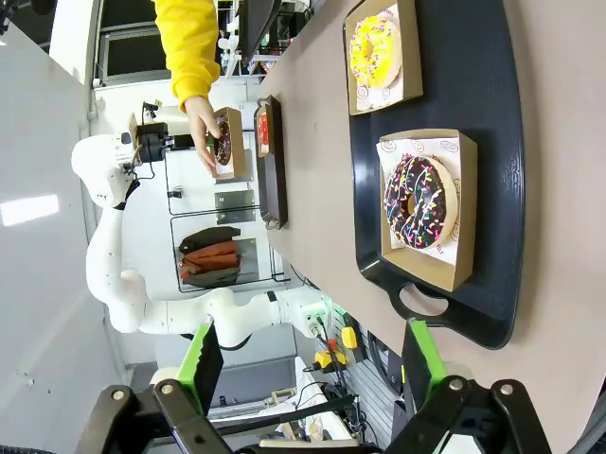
### Give the range difference of the spot at pixel (174, 178) relative to the spot at pixel (528, 380).
3.791 meters.

### If I'm looking through this camera, how far away is the spot at pixel (593, 133)?
0.169 meters.

### the depth at the spot at pixel (222, 220)?
4.313 meters.

### What depth would a depth sensor at the camera report for the spot at pixel (541, 224)?
0.229 meters.

### Which is the more distant of the spot at pixel (474, 117) and the spot at pixel (207, 260)?
The spot at pixel (207, 260).

### What's the straight distance from the spot at pixel (474, 117) over to the spot at pixel (528, 380)?
0.245 meters.

